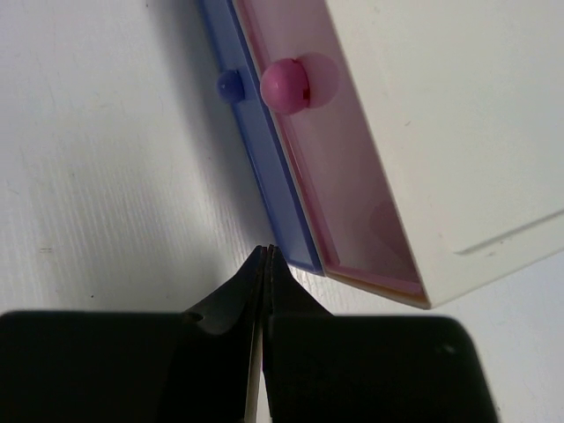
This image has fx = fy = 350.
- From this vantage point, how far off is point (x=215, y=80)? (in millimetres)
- 239 mm
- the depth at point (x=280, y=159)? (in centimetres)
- 16.0 cm
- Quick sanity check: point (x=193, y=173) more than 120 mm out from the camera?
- yes
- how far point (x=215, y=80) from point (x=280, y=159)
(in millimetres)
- 114 mm
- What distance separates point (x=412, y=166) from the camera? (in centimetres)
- 8.5 cm
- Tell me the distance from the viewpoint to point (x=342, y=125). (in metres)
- 0.098 m
